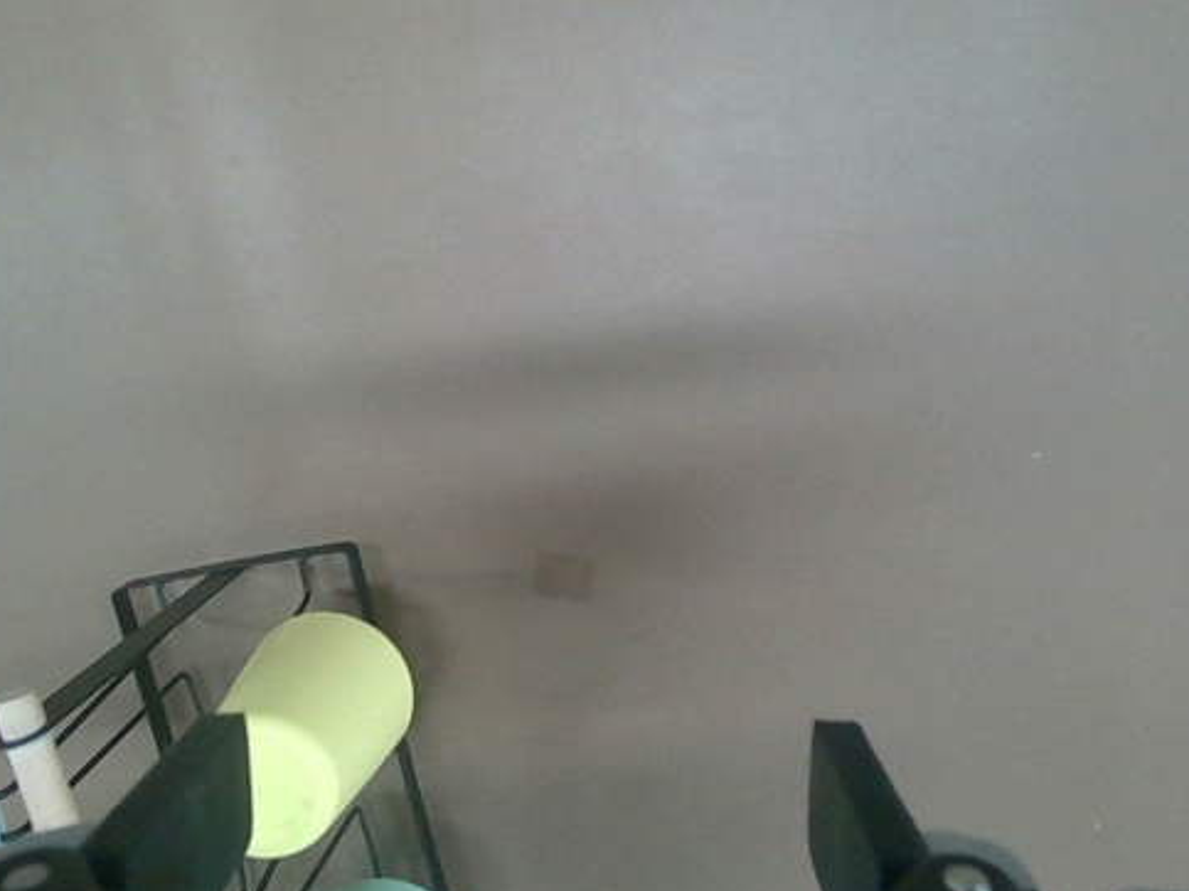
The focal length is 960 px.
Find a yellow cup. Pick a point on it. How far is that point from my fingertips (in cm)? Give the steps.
Where the fingertips would meet: at (541, 742), depth ≈ 16.4 cm
Yellow cup: at (321, 692), depth ≈ 37.6 cm
Ahead = object depth - fingertip depth = 37.6 - 16.4 = 21.2 cm
Right of the fingertips ≈ -10.1 cm
Down from the fingertips ≈ 5.8 cm
Straight-line distance = √(ahead² + right² + down²) = √(21.2² + (-10.1)² + 5.8²) = 24.2 cm
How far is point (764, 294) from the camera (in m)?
0.454
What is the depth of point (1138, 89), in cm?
42.8
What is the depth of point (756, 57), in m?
0.436
